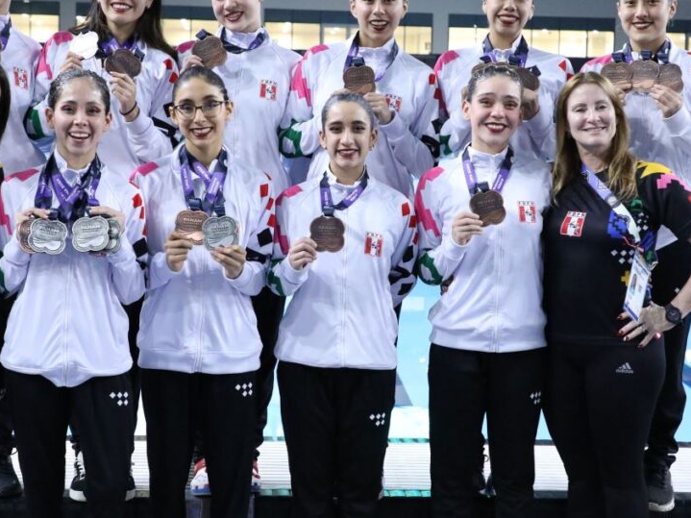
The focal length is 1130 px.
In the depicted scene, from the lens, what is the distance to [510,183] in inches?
129

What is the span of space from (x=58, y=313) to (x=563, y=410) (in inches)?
55.7

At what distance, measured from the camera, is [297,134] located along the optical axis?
366 cm

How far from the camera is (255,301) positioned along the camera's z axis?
11.7 ft

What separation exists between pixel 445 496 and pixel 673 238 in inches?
39.5

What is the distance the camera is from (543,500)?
3.53 metres

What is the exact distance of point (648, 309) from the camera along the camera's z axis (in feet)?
10.2

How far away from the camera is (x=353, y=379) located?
125 inches

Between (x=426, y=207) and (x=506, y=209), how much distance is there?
0.82ft

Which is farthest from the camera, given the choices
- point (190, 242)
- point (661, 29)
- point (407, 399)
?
point (407, 399)

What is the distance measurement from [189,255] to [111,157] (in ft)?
1.90

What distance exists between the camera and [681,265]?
3.53 meters

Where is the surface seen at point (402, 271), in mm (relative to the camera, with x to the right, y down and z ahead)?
(169, 37, 3381)

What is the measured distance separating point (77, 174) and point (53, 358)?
49 cm

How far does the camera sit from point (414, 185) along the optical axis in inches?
158

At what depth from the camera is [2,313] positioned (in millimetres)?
3034

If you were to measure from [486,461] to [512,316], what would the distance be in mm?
1032

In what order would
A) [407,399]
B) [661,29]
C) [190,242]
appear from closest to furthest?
[190,242] < [661,29] < [407,399]

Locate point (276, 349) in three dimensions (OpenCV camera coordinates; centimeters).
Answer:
(-20, 26, 323)

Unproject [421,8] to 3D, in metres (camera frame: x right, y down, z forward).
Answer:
(2.30, -7.59, 34.03)

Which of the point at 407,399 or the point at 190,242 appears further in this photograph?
the point at 407,399

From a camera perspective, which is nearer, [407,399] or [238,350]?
[238,350]

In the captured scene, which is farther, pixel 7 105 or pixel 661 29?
pixel 661 29
